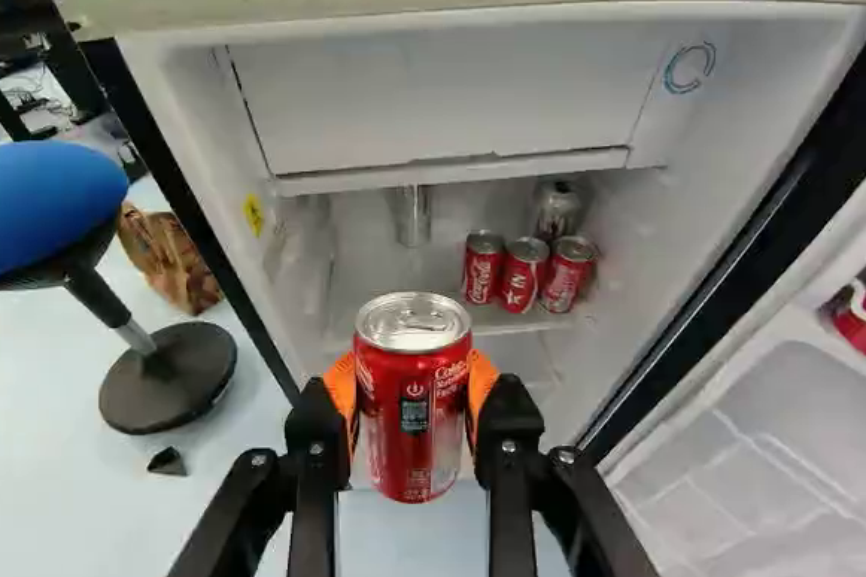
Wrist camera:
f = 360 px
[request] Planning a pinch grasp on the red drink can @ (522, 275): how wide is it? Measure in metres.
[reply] Around 0.052 m, I'd say.
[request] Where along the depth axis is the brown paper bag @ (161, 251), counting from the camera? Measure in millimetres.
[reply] The brown paper bag @ (161, 251) sits about 1010 mm away.
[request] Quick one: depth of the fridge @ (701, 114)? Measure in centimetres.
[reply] Somewhere near 30.0 cm.
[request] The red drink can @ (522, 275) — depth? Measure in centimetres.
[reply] 47.6 cm or so.
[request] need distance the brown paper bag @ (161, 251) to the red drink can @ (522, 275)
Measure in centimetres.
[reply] Best guess: 101.5 cm.
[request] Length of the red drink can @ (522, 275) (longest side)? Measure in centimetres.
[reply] Approximately 10.6 cm.
